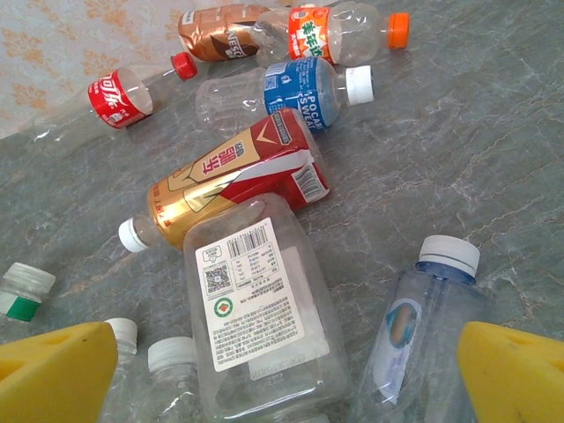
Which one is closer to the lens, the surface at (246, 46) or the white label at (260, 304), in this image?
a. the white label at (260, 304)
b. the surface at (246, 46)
a
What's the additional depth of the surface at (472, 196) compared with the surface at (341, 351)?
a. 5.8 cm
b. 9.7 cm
a
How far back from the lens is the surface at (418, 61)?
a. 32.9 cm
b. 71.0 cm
a
